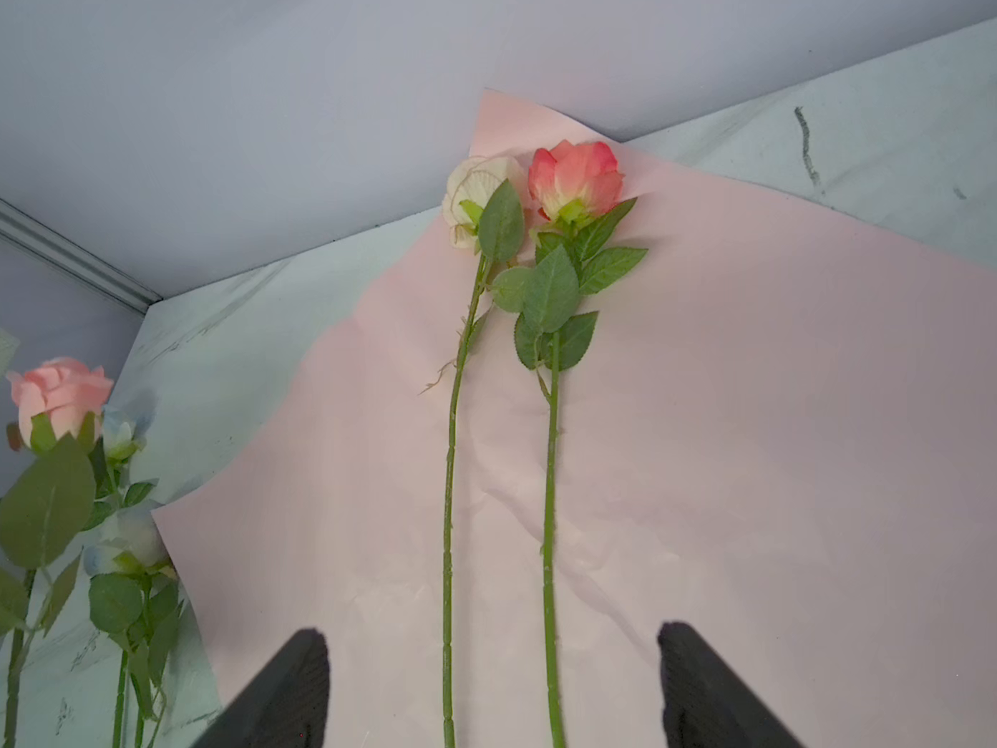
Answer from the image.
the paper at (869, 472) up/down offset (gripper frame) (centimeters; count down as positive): 6.3
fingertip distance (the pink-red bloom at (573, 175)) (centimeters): 31.5
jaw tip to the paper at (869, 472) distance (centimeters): 24.4
